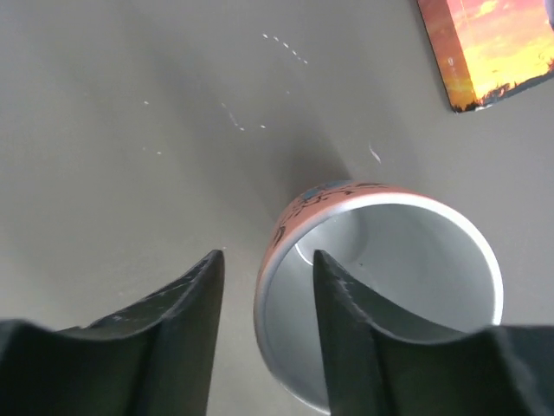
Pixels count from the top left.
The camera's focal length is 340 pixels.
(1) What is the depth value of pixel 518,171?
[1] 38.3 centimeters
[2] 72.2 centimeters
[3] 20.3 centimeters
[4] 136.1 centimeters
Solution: 3
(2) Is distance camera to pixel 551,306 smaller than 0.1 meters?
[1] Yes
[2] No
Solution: 2
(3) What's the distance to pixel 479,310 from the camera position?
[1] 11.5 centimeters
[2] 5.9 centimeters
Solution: 1
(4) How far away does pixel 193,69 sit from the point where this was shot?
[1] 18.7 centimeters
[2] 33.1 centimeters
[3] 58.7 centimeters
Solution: 1
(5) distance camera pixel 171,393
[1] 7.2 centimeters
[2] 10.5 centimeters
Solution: 1
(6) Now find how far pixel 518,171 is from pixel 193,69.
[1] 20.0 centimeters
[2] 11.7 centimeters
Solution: 1
